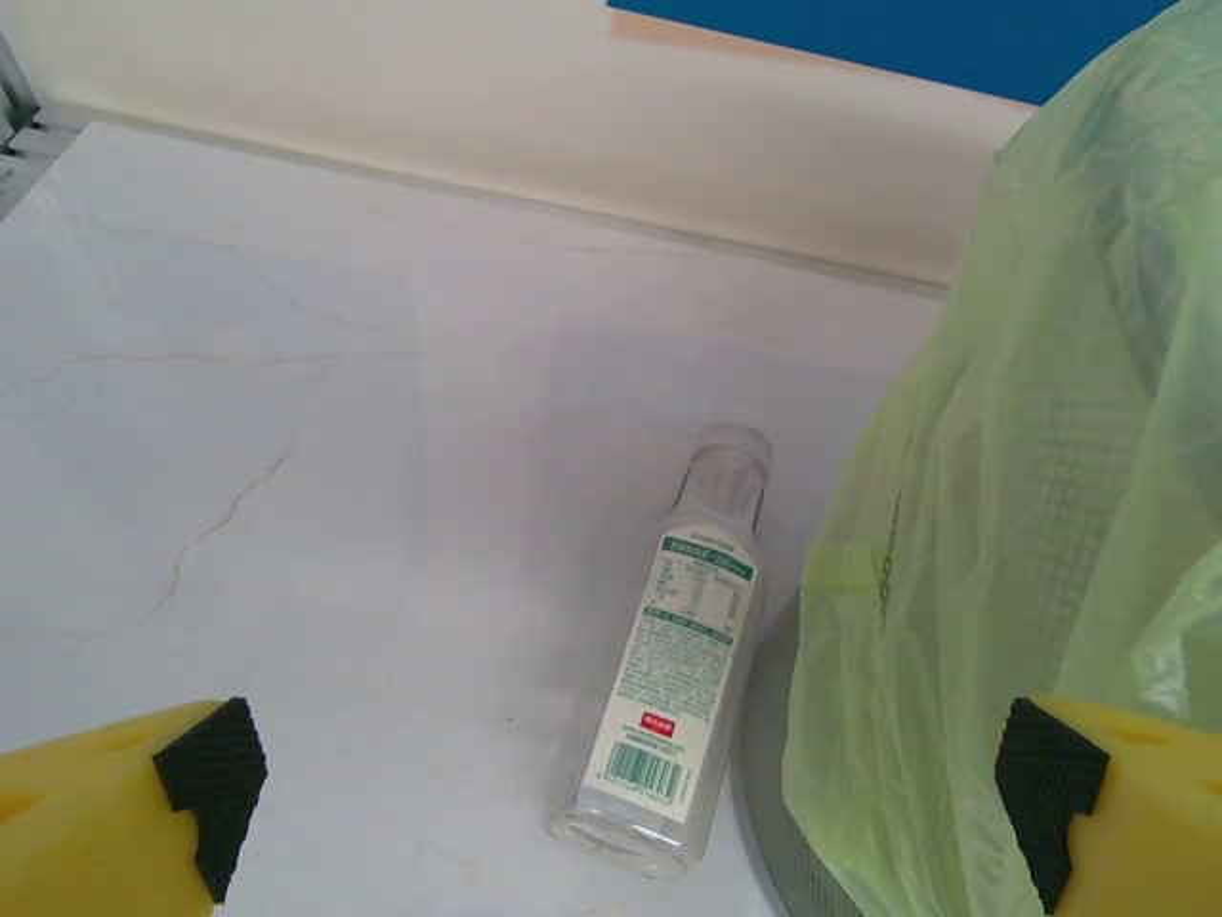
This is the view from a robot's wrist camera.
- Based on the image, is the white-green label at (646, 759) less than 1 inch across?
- no
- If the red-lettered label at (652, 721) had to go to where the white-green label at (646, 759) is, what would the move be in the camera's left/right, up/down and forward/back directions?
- 0.1 inches to the left / 0.4 inches down / 0.3 inches back
